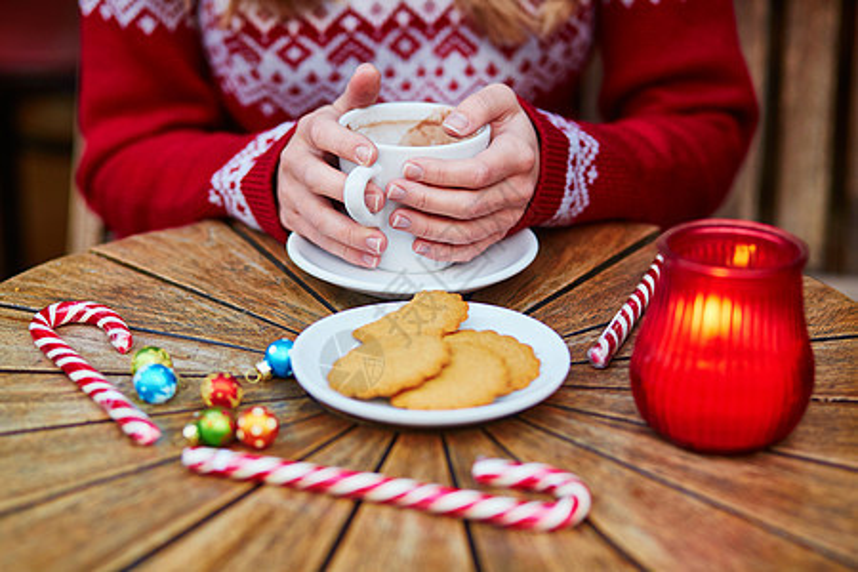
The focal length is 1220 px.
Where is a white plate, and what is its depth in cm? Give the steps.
Pixel: (479, 317)
Edges: (292, 365), (569, 365)
Size in the image = 569 - 292 = 277 px
Real size ≈ 14.7 cm
Distance from the camera = focal length · real size / size in the image = 1220 · 14.7 / 277 = 64.7 cm
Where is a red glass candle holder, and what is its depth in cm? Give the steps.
Pixel: (725, 338)
Edges: (714, 450), (736, 222)
Size in the image = √((736 - 714)² + (450 - 222)²) = 229 px
Real size ≈ 10.8 cm
Distance from the camera = focal length · real size / size in the image = 1220 · 10.8 / 229 = 57.5 cm
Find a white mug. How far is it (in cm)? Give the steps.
Pixel: (393, 170)
Edges: (388, 269), (403, 102)
Size in the image = √((403 - 388)² + (269 - 102)²) = 168 px
Real size ≈ 10.4 cm
Distance from the camera = focal length · real size / size in the image = 1220 · 10.4 / 168 = 75.5 cm
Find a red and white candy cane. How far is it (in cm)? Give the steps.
Pixel: (414, 489)
Edges: (182, 462), (590, 504)
Size in the image = √((590 - 182)² + (504 - 462)²) = 410 px
Real size ≈ 18.6 cm
Distance from the camera = focal length · real size / size in the image = 1220 · 18.6 / 410 = 55.3 cm
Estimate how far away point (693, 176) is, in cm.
95.5
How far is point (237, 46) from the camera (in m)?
0.97
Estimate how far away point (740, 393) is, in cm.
56.7
